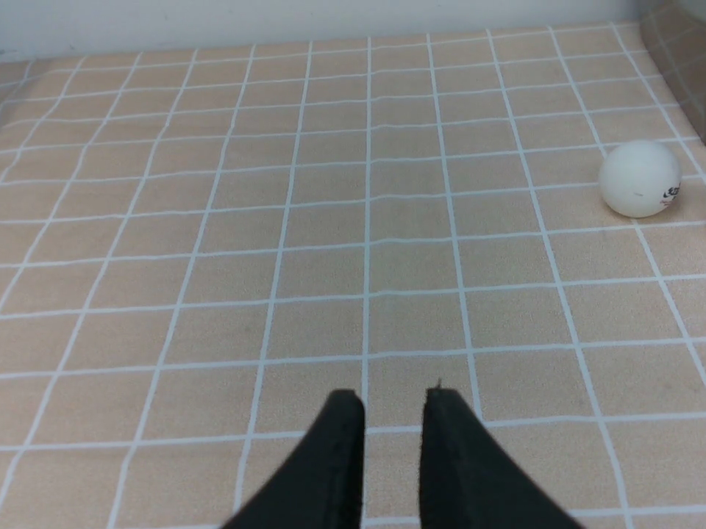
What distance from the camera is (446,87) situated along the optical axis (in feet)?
1.573

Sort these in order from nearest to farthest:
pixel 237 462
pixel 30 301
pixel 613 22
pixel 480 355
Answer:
pixel 237 462
pixel 480 355
pixel 30 301
pixel 613 22

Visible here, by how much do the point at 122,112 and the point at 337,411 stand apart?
17.57 inches

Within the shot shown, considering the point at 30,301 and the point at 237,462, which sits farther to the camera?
the point at 30,301

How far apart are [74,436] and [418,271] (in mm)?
176

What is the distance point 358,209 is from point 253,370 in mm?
124

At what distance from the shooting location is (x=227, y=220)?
38.9 centimetres

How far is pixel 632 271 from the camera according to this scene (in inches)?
12.82

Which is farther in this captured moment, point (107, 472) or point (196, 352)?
point (196, 352)

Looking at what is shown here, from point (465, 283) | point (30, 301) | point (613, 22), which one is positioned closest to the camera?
point (465, 283)

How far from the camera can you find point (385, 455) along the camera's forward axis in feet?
0.867

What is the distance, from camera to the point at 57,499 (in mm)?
265

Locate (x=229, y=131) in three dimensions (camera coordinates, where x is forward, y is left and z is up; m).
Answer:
(0.462, 0.085, 0.092)

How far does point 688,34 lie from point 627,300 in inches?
6.72

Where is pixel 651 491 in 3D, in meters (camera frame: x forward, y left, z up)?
(0.242, -0.110, -0.084)

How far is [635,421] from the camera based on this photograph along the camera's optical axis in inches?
10.38

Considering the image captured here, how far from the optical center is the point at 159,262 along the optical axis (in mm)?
367

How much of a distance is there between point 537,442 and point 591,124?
244 mm

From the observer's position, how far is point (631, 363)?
0.934 ft

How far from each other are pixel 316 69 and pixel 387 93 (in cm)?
7.2

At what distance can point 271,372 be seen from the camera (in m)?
0.302

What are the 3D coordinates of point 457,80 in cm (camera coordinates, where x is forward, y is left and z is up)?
(48.5, -7.7, 13.5)

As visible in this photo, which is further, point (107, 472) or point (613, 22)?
point (613, 22)
